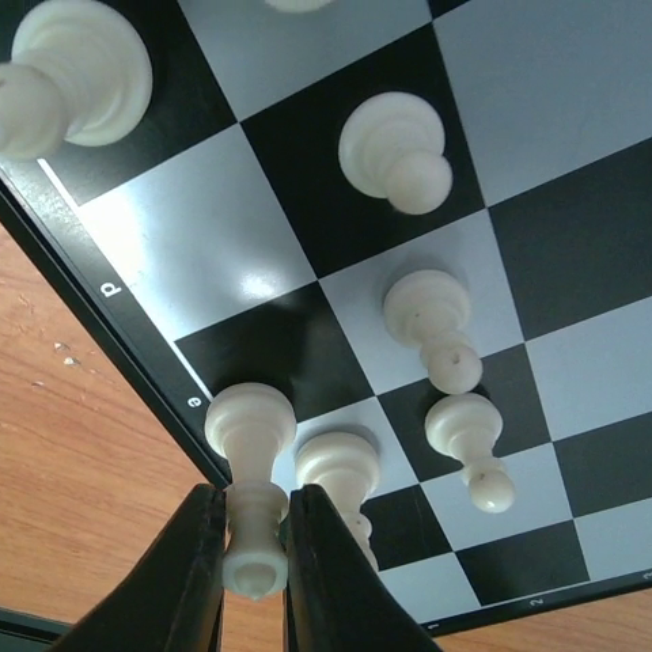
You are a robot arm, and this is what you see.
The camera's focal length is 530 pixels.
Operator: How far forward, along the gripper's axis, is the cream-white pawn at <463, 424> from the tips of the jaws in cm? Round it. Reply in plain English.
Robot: 2 centimeters.
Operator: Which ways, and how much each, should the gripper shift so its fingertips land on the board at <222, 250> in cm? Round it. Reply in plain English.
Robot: 1 centimeter to the left, 4 centimeters up and 2 centimeters forward, gripper frame.
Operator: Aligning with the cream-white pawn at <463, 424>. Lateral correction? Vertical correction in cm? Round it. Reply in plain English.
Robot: It needs 4 centimeters to the right and 0 centimeters up.
